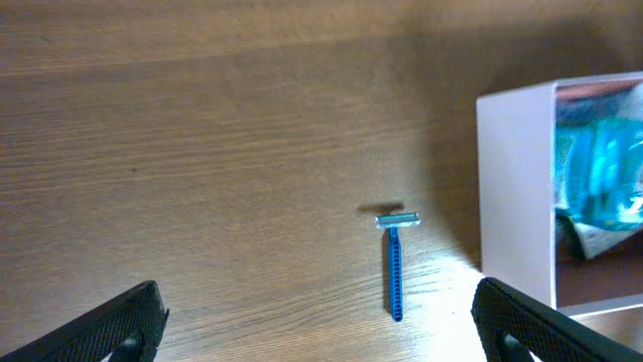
Find the distance between the surface at column 175, row 123 and the surface at column 122, row 164. Roughly is fine.
Around 60 mm

Depth reading at the surface at column 186, row 212? Roughly is fine.
Around 302 mm

Camera distance of the surface at column 499, row 261? Roughly is fine.
Around 322 mm

